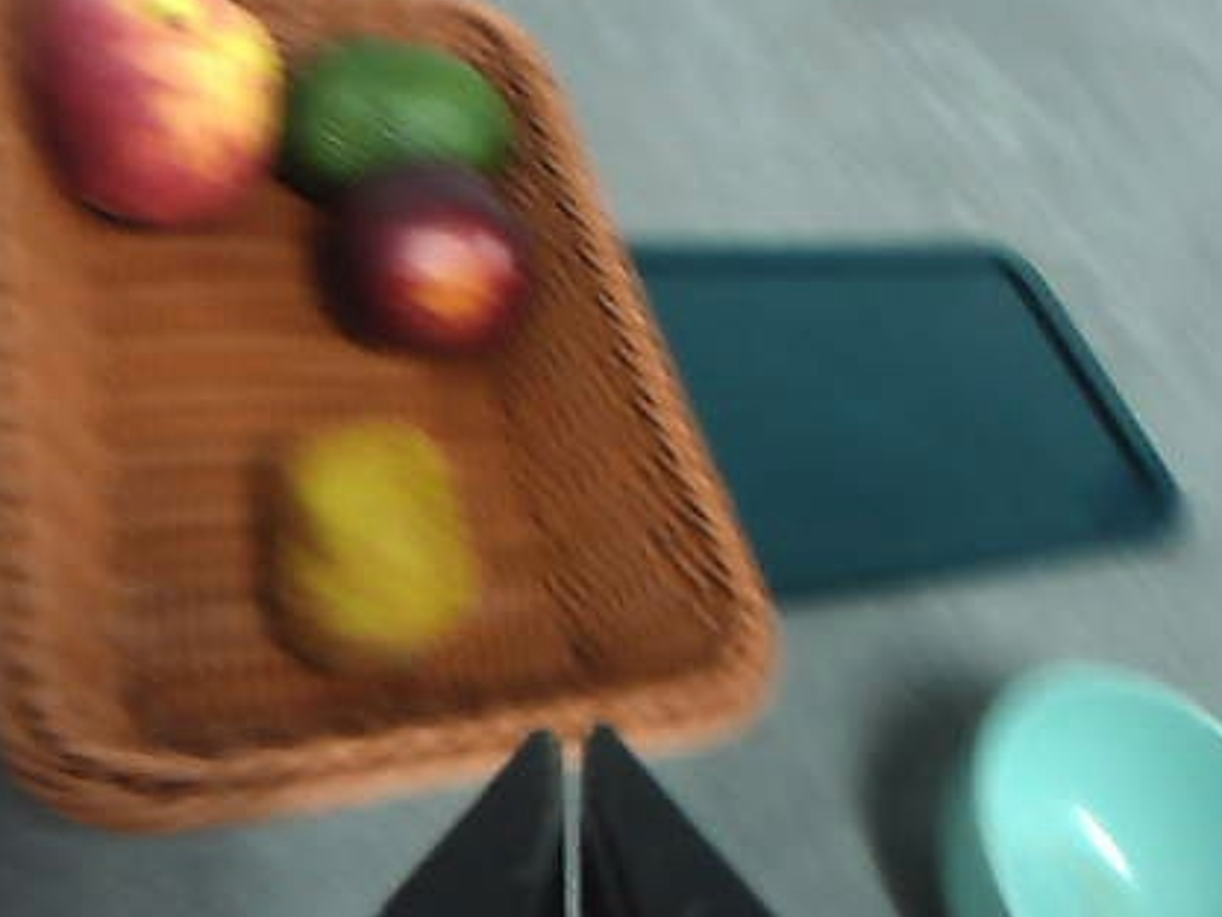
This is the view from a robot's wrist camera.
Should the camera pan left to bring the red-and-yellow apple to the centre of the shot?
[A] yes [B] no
A
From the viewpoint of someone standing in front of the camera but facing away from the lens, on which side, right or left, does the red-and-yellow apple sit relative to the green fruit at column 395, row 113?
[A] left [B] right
A
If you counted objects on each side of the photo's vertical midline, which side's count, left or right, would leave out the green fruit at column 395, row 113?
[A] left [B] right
B
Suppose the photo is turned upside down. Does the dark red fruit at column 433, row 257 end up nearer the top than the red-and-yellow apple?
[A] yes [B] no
A
